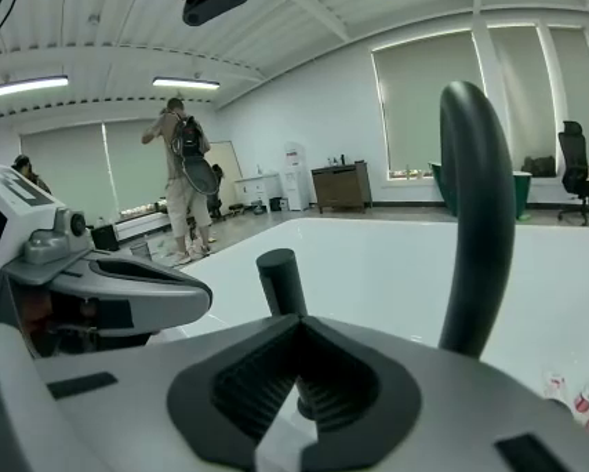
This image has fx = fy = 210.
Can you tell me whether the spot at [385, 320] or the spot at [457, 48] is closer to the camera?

spot at [385, 320]

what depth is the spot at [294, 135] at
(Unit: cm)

371

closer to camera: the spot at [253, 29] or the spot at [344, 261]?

spot at [344, 261]

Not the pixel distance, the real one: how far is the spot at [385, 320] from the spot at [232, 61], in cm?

416

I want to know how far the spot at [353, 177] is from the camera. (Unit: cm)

290

